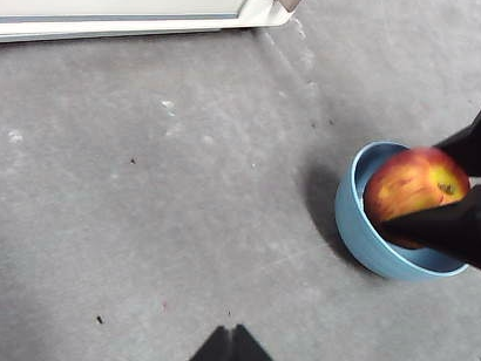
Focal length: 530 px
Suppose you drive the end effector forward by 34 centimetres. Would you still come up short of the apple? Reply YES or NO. NO
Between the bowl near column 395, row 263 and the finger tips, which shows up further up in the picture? the bowl near column 395, row 263
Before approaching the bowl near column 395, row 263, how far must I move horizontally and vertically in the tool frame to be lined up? right by 11.8 centimetres, down by 10.0 centimetres
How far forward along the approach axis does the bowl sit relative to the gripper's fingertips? 24.6 centimetres
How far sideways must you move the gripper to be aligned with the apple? right by 13.7 centimetres
